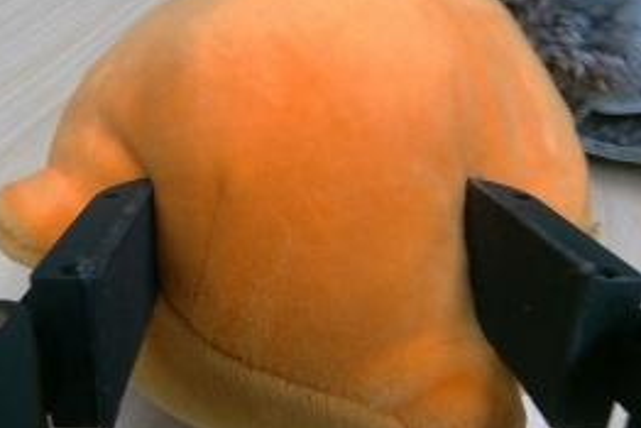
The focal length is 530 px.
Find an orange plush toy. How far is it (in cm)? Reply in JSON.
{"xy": [319, 169], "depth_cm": 8.4}
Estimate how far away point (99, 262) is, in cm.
6.9
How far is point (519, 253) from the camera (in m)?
0.078
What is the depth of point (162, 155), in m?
0.091
